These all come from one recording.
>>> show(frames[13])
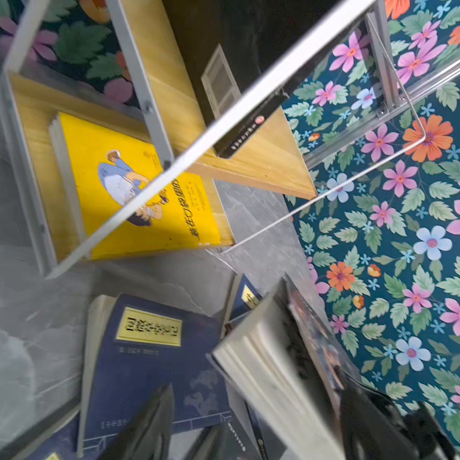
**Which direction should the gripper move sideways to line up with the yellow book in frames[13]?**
left

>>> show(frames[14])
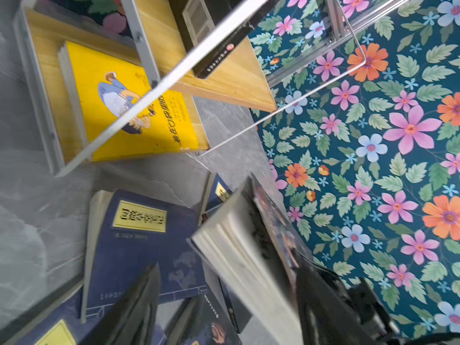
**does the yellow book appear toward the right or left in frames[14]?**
left

